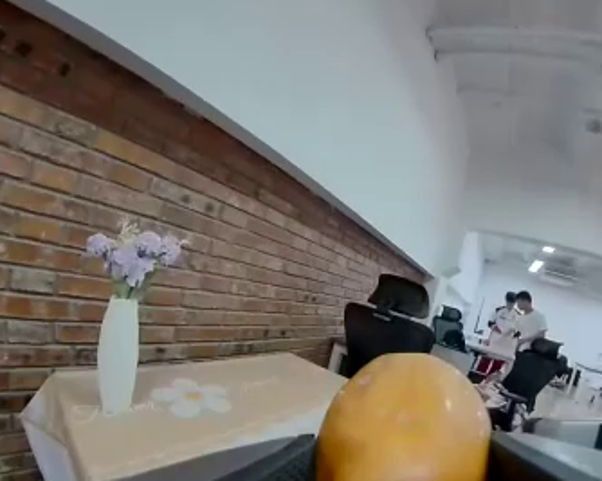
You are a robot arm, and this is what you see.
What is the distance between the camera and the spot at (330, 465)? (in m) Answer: 0.07 m.
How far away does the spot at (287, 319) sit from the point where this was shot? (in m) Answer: 1.28 m.
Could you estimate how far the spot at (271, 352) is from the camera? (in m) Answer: 1.22 m.
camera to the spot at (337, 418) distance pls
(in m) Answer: 0.08 m.
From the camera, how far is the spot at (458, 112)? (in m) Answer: 2.34 m.
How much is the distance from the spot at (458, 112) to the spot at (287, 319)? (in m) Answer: 2.50 m.
